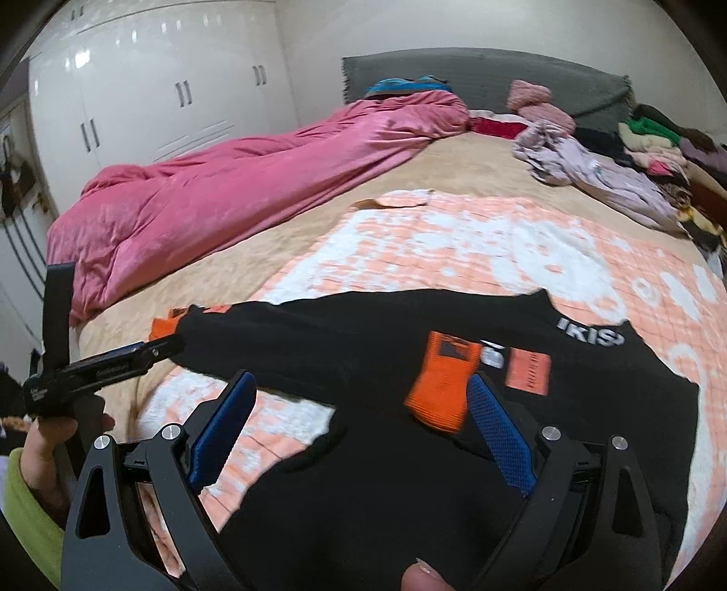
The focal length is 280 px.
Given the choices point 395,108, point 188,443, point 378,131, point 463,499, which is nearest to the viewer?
point 188,443

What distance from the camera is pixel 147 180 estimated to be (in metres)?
0.515

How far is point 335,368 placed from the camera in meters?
0.253

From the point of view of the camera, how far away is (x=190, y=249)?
50.8cm

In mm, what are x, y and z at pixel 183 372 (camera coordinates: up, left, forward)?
(-92, 222, 287)

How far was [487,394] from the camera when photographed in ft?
0.299

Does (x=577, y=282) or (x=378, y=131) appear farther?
(x=378, y=131)

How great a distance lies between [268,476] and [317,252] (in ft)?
1.170

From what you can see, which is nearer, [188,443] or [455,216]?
[188,443]

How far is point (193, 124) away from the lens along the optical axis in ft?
4.992

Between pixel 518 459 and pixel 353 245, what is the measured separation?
0.422 m

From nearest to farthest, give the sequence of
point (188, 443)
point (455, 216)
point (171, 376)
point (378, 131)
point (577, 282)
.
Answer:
point (188, 443) < point (171, 376) < point (577, 282) < point (455, 216) < point (378, 131)

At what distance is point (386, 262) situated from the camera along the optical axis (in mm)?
405

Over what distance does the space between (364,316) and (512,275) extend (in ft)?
0.713

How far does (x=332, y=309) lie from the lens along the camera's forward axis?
0.320m

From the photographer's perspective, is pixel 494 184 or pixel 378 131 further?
pixel 378 131

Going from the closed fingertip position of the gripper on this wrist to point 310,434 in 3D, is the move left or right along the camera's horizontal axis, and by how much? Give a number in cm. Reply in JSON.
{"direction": "left", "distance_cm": 4.6}

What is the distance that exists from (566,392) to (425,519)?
0.168 m

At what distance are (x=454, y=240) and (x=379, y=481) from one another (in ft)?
1.220

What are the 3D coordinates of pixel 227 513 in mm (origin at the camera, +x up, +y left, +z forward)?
(-186, 116, 164)

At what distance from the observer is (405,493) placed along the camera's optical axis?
6.44 inches

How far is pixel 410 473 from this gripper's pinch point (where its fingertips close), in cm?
11.1

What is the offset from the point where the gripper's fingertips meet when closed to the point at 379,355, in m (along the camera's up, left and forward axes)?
(-0.017, -0.016, 0.130)

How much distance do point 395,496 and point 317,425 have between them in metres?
0.094

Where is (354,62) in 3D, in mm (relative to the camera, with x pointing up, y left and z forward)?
(1866, 55, 1617)

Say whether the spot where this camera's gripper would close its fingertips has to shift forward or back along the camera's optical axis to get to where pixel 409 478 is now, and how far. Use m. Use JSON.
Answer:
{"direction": "forward", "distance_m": 0.043}

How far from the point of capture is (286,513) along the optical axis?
0.152 m
